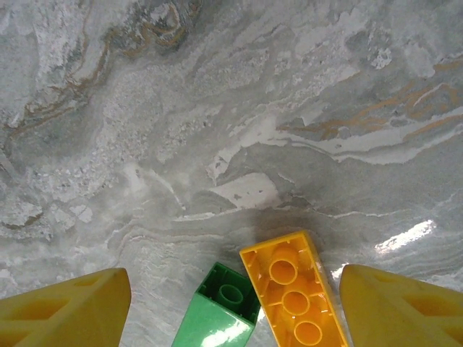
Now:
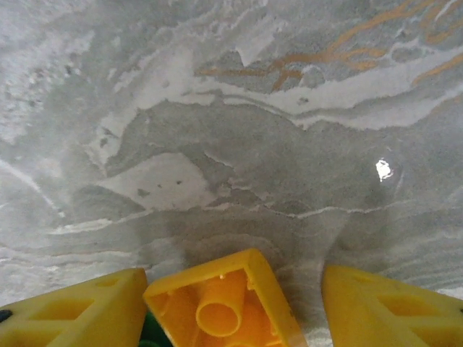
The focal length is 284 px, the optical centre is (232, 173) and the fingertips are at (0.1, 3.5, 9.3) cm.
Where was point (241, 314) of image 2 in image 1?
[297, 269]
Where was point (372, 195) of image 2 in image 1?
[382, 205]
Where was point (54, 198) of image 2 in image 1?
[181, 197]
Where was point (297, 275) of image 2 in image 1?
[333, 258]
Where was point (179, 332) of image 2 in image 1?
[257, 278]
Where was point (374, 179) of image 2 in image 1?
[383, 195]
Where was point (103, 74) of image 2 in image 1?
[224, 126]
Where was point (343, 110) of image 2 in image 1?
[362, 152]
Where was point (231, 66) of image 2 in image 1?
[297, 126]
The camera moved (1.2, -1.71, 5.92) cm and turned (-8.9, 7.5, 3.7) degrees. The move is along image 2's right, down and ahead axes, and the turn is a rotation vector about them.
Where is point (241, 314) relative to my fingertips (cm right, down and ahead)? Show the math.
Same point in image 1: (297, 269)
Lens distortion: small
Corrected for the turn = (297, 269) rotated by (8.9, -7.5, -3.7) degrees = (261, 217)
Parallax in y = 217 − 314 = -97 px
Pixels from centre = 217 − 173 = 44 px
Depth = (focal length × move down − pixels from centre × move ahead) / parallax = (284 × (-1.71) − 44 × 5.92) / (-97) = (-485.64 − 260.48) / (-97) = -746.12 / (-97) = 7.7 cm
Right of the camera = (x − centre x) × depth / focal length = (241 − 232) × 7.7 / 284 = 0.2 cm
Down from the camera = (y − centre y) × depth / focal length = (314 − 173) × 7.7 / 284 = 3.8 cm
Offset = (right, down, depth) − fingertips = (0.2, 3.8, 7.7) − (0.1, 3.5, 9.3) = (0.1, 0.3, -1.6) cm
If I closed now, would that point be between the fingertips? yes
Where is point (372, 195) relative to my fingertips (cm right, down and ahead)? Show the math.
Same point in image 1: (382, 205)
Lens distortion: small
Corrected for the turn = (382, 205) rotated by (8.9, -7.5, -3.7) degrees = (337, 152)
Parallax in y = 152 − 195 = -43 px
Pixels from centre = 152 − 173 = -21 px
Depth = (focal length × move down − pixels from centre × move ahead) / parallax = (284 × (-1.71) − (-21) × 5.92) / (-43) = (-485.64 − (-124.32)) / (-43) = -361.32 / (-43) = 8.4 cm
Right of the camera = (x − centre x) × depth / focal length = (372 − 232) × 8.4 / 284 = 4.1 cm
Down from the camera = (y − centre y) × depth / focal length = (195 − 173) × 8.4 / 284 = 0.7 cm
Offset = (right, down, depth) − fingertips = (4.1, 0.7, 8.4) − (0.1, 3.5, 9.3) = (4.0, -2.8, -0.9) cm
If I closed now, would that point be between the fingertips? no
